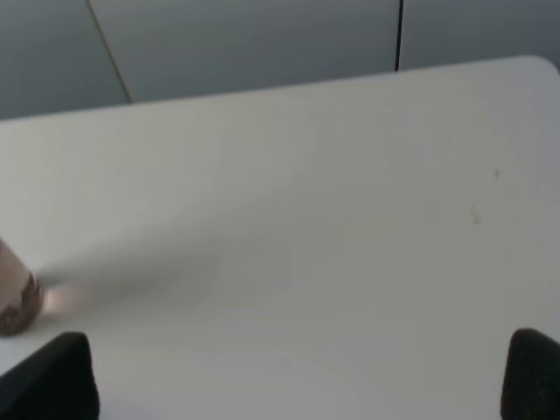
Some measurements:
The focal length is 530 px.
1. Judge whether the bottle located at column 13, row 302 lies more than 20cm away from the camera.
Yes.
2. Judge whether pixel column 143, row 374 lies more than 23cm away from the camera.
Yes.
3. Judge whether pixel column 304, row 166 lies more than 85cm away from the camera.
No.
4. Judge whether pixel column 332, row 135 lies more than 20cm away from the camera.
Yes.
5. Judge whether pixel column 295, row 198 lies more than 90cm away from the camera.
No.
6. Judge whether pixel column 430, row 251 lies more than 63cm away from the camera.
No.
